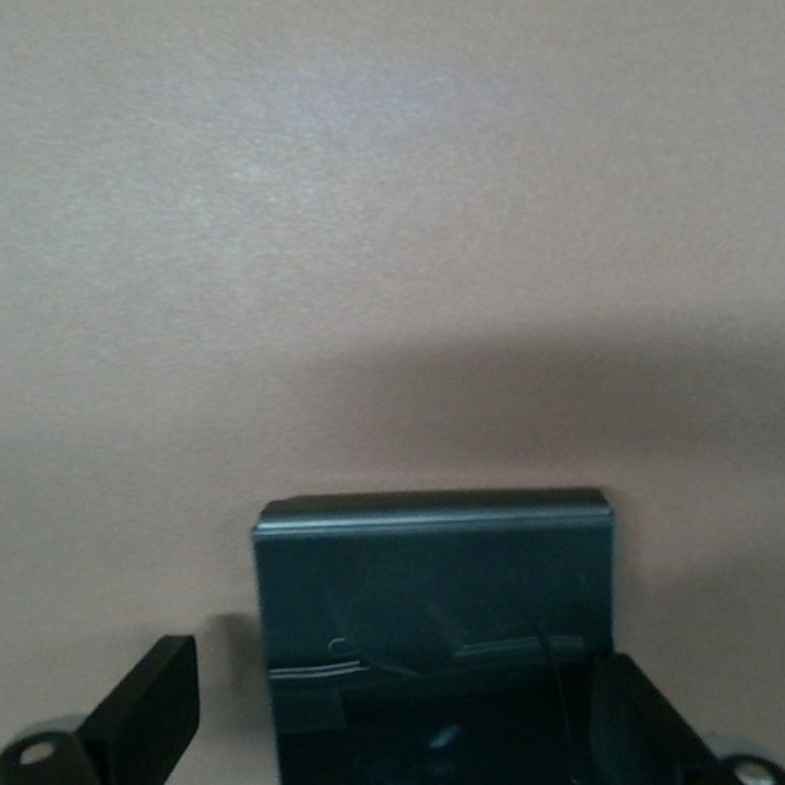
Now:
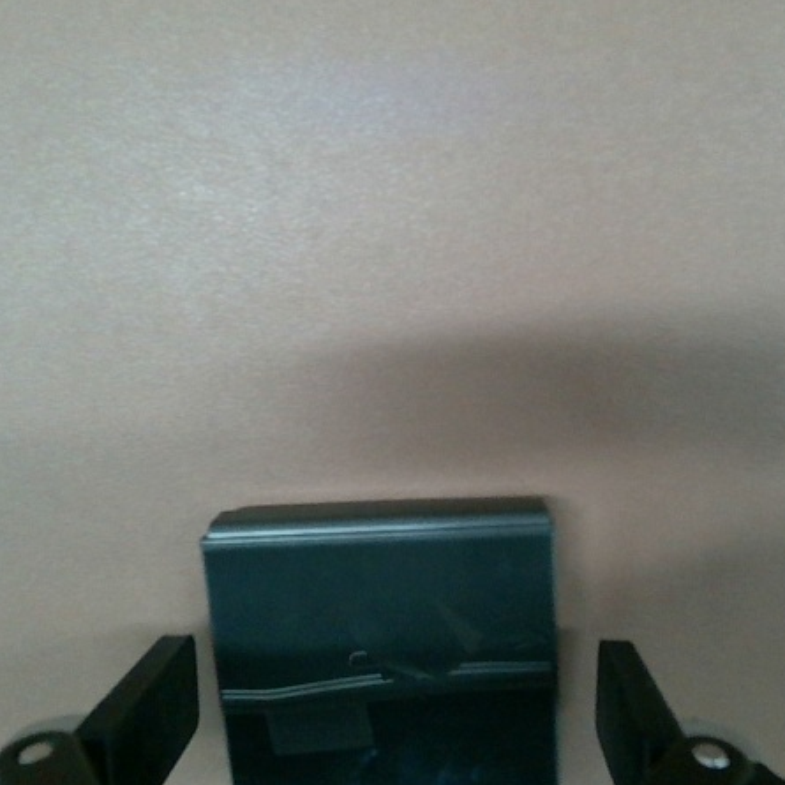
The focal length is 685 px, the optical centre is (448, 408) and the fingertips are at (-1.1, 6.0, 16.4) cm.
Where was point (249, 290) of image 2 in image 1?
[303, 273]
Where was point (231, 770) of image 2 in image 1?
[279, 765]
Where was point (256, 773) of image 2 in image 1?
[303, 768]
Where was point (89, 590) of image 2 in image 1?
[133, 577]
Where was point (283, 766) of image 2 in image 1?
[329, 762]
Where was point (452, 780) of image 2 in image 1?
[500, 779]
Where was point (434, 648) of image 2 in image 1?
[484, 641]
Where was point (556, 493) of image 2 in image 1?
[611, 484]
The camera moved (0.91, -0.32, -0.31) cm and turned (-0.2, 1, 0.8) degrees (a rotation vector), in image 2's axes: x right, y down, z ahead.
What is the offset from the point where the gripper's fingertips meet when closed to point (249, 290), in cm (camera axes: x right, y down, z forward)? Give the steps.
In image 1: (303, 273)
Lens distortion: small
With the camera's turn undone = (303, 273) rotated by (0.2, -1, -0.8) degrees = (288, 272)
Disparity in x = 288 - 249 = 39 px
Pixels from centre = 288 - 448 = -160 px
Depth = (focal length × move right - pixels from centre × move ahead) / disparity = (685 × 0.91 - (-160) × (-0.31)) / 39 = (623.35 - 49.6) / 39 = 573.75 / 39 = 14.7 cm
Right of the camera = (x - centre x) × depth / focal length = (249 - 448) × 14.7 / 685 = -4.3 cm
Down from the camera = (y - centre y) × depth / focal length = (290 - 408) × 14.7 / 685 = -2.5 cm
Offset = (right, down, depth) - fingertips = (-4.3, -2.5, 14.7) - (-1.1, 6.0, 16.4) = (-3.2, -8.5, -1.7) cm
Would the fingertips close on that exact spot? no
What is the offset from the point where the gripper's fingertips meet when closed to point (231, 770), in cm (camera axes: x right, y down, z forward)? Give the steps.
In image 1: (279, 765)
Lens distortion: small
With the camera's turn undone = (279, 765) rotated by (0.2, -1, -0.8) degrees = (272, 766)
Disparity in x = 272 - 231 = 41 px
Pixels from centre = 272 - 448 = -176 px
Depth = (focal length × move right - pixels from centre × move ahead) / disparity = (685 × 0.91 - (-176) × (-0.31)) / 41 = (623.35 - 54.56) / 41 = 568.79 / 41 = 13.9 cm
Right of the camera = (x - centre x) × depth / focal length = (231 - 448) × 13.9 / 685 = -4.4 cm
Down from the camera = (y - centre y) × depth / focal length = (770 - 408) × 13.9 / 685 = 7.3 cm
Offset = (right, down, depth) - fingertips = (-4.4, 7.3, 13.9) - (-1.1, 6.0, 16.4) = (-3.3, 1.3, -2.5) cm
Would the fingertips close on that exact spot? maybe
